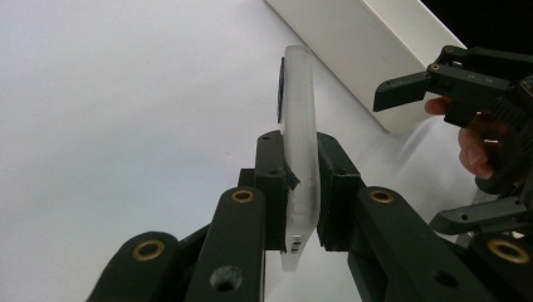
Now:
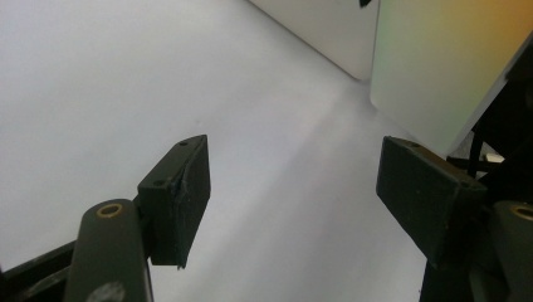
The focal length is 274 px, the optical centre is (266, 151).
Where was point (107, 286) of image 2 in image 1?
on the gripper
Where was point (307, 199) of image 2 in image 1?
[314, 247]
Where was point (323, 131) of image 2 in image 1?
hidden
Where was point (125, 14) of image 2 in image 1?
[181, 36]
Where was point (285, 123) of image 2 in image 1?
hidden
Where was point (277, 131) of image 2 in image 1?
hidden
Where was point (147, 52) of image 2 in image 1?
[195, 77]
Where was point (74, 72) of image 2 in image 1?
[128, 89]
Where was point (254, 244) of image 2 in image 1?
hidden
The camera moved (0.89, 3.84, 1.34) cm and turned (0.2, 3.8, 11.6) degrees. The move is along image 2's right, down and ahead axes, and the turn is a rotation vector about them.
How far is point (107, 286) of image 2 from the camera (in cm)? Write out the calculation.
Same point in image 1: it moves with the camera, so can't triangulate
Depth by eye ≈ 4.6 cm
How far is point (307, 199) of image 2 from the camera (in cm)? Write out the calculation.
Same point in image 1: (314, 247)
Lens distortion: small
Corrected for the turn = (314, 247) rotated by (-0.2, -3.8, -11.6) degrees = (314, 237)
Shift in y = 237 - 199 = 38 px
Pixels from centre = 237 - 151 = 86 px
Depth = (focal length × move down - pixels from centre × move ahead) / shift = (274 × 3.84 - 86 × 1.34) / 38 = (1052.16 - 115.24) / 38 = 936.92 / 38 = 24.7 cm
